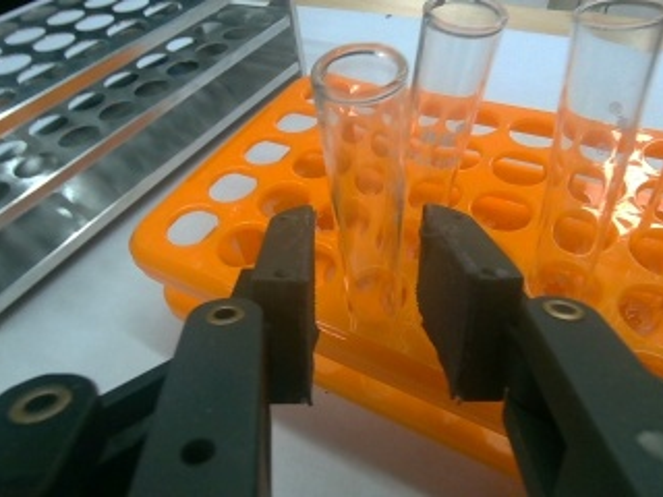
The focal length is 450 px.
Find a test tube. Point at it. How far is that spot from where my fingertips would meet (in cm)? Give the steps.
Where the fingertips would meet: at (370, 274), depth ≈ 11.2 cm
Test tube: at (620, 25), depth ≈ 7.5 cm
Forward = object depth - fingertip depth = 7.5 - 11.2 = -3.7 cm
Right of the fingertips ≈ 3.9 cm
Down from the fingertips ≈ -4.4 cm
Total distance = √(forward² + right² + down²) = √((-3.7)² + 3.9² + (-4.4)²) = 6.9 cm
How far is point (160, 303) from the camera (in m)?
0.190
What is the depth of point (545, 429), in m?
0.067
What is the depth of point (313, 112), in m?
0.191
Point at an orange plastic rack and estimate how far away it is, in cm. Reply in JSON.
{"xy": [197, 241], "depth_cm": 14.9}
